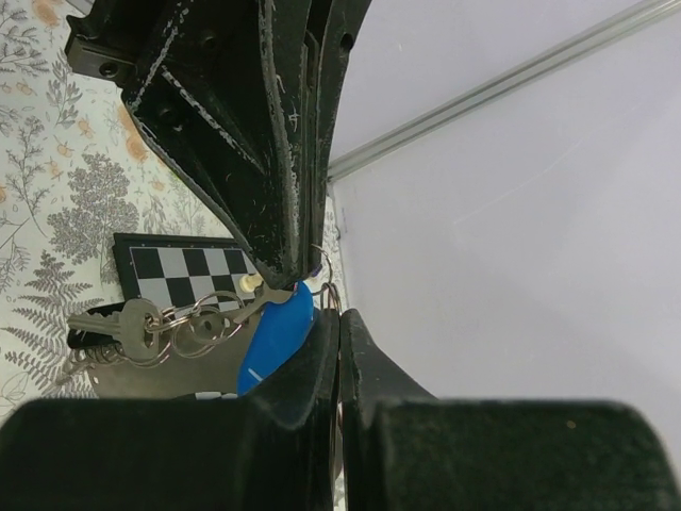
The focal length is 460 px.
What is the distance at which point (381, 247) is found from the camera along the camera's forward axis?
0.93 m

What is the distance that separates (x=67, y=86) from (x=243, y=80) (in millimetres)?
473

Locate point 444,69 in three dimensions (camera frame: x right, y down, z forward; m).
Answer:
(0.191, -0.342, 0.847)

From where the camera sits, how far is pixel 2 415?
35.1cm

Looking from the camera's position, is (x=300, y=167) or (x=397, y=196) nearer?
(x=300, y=167)

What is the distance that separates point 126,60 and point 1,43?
433mm

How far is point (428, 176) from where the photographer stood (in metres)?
0.92

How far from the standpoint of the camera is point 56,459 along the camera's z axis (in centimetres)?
3.1

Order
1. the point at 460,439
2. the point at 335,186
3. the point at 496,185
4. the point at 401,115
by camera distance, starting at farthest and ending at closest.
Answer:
1. the point at 335,186
2. the point at 401,115
3. the point at 496,185
4. the point at 460,439

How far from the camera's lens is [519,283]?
754 mm

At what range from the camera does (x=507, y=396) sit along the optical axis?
0.71 metres

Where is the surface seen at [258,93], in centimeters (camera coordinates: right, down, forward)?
(-2.6, -5.1, 14.4)

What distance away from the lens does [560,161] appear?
2.558 ft

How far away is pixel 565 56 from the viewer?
0.82 meters

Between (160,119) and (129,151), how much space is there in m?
0.45

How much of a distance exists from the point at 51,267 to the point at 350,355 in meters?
0.42

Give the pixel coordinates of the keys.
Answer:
[134,323]

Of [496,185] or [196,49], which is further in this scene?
[496,185]
